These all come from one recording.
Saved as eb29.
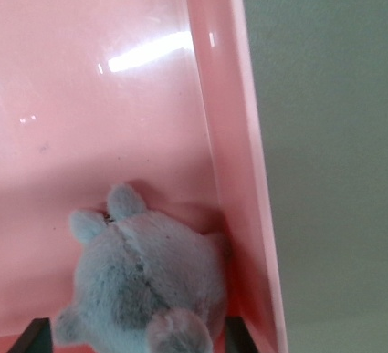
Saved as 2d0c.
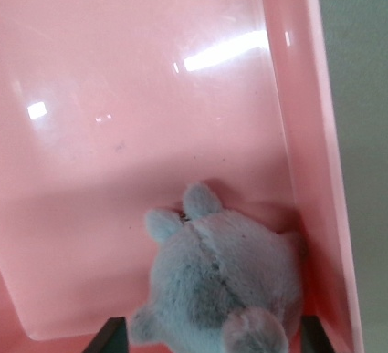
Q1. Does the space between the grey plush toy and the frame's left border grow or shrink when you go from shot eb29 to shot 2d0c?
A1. grow

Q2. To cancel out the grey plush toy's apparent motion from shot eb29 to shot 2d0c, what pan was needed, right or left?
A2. right

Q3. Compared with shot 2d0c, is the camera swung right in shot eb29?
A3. yes

